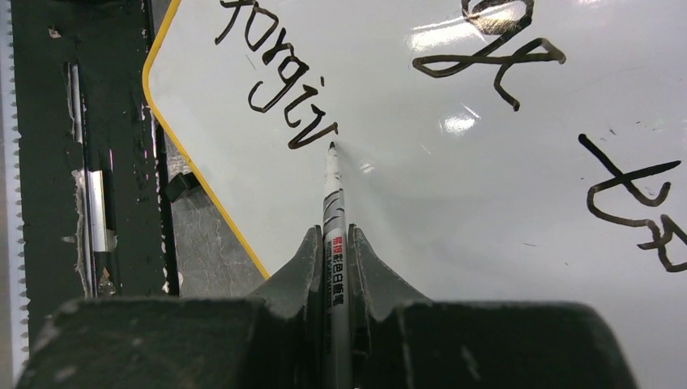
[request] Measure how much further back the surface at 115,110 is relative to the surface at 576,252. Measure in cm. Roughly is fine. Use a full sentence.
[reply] Subtracting the depth of the surface at 576,252 from that of the surface at 115,110 gives 16 cm.
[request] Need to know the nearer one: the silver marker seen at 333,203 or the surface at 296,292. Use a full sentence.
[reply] For the silver marker seen at 333,203 versus the surface at 296,292, closer to the camera is the surface at 296,292.
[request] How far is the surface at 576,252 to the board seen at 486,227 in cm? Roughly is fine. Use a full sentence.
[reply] The surface at 576,252 and the board seen at 486,227 sit about 4 cm from each other.
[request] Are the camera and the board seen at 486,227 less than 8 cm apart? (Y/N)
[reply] N.
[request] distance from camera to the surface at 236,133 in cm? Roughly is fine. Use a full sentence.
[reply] The camera depth at the surface at 236,133 is 23 cm.
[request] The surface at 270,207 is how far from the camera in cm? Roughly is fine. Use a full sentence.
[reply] The surface at 270,207 is at a depth of 24 cm.
